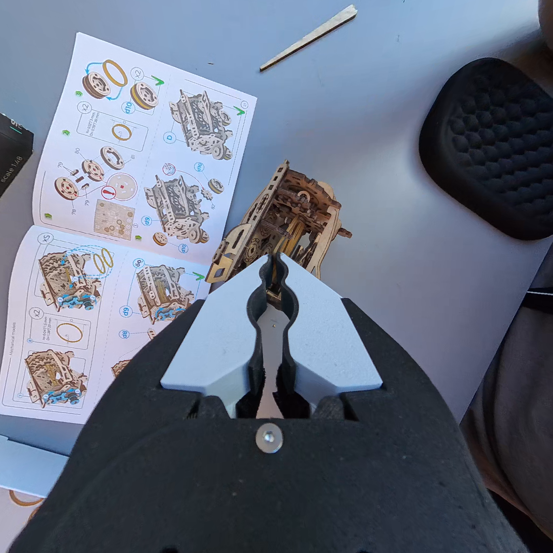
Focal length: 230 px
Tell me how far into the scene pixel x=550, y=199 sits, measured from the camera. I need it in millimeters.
232 mm
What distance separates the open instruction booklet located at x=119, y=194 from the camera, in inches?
7.3 in
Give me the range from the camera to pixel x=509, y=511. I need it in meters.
0.330 m
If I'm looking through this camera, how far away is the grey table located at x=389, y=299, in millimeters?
233 mm
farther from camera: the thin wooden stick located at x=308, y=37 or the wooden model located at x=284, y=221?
the thin wooden stick
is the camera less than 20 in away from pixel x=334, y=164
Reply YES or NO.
YES
